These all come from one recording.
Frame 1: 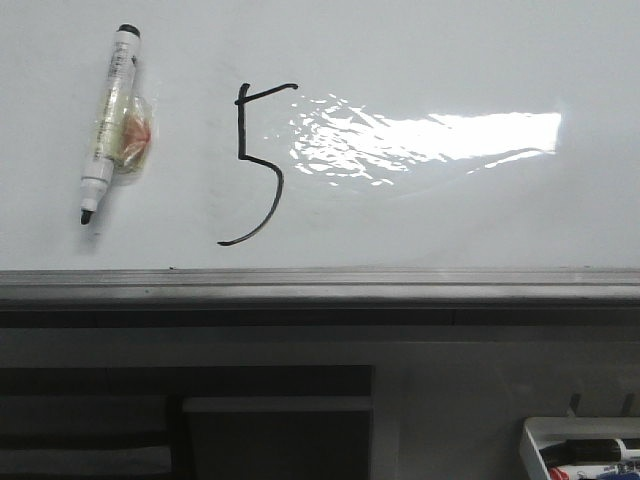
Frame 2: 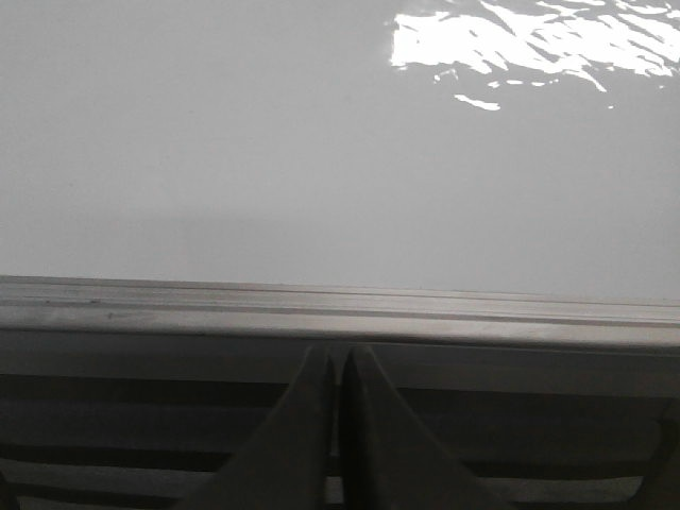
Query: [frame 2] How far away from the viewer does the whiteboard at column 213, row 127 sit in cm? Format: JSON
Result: {"result_cm": 20.7}
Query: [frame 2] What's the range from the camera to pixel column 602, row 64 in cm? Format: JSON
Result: {"result_cm": 21.1}
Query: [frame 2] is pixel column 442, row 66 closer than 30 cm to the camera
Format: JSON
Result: {"result": true}
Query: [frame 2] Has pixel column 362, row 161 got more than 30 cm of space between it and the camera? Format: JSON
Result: {"result": false}
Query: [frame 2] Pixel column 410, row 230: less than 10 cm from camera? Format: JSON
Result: {"result": false}
